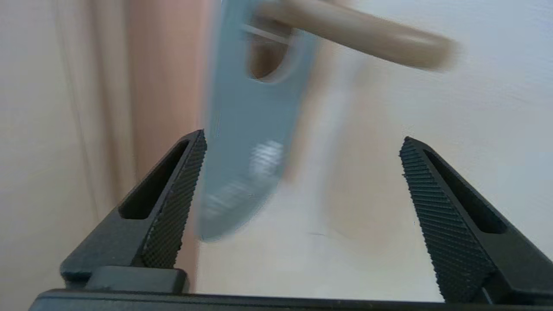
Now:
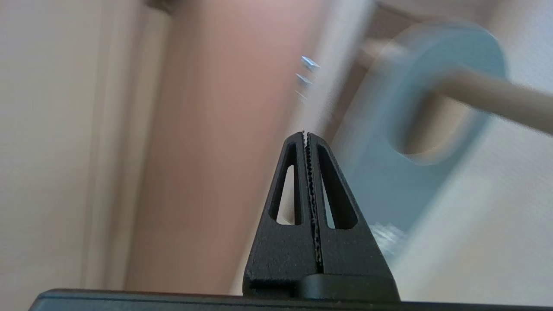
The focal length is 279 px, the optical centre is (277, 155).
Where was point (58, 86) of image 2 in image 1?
[22, 49]
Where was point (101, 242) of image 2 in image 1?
[106, 188]
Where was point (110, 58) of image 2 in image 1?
[64, 16]
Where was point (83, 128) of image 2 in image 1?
[59, 87]
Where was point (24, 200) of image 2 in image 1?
[27, 155]
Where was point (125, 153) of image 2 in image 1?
[108, 107]
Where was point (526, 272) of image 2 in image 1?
[385, 169]
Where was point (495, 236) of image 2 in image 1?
[361, 142]
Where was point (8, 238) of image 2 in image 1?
[23, 187]
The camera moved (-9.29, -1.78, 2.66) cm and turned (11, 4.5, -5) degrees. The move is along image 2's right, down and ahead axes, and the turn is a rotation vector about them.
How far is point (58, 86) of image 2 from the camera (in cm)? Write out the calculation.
In image 1: (22, 49)
Lens distortion: small
Without the rotation = (22, 49) rotated by (-11, -4.5, 5) degrees = (5, 79)
Disparity in x = 5 - 58 = -53 px
Pixels from centre = 5 - 277 = -272 px
Depth = (focal length * move right - pixels from centre * move ahead) / disparity = (279 * (-9.29) - (-272) * 2.66) / (-53) = (-2591.91 - (-723.52)) / (-53) = -1868.39 / (-53) = 35.3 cm
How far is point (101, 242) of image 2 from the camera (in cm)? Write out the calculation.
In image 1: (106, 188)
Lens distortion: small
Without the rotation = (106, 188) rotated by (-11, -4.5, 5) degrees = (62, 230)
Disparity in x = 62 - 101 = -39 px
Pixels from centre = 62 - 277 = -215 px
Depth = (focal length * move right - pixels from centre * move ahead) / disparity = (279 * (-9.29) - (-215) * 2.66) / (-39) = (-2591.91 - (-571.9)) / (-39) = -2020.01 / (-39) = 51.8 cm
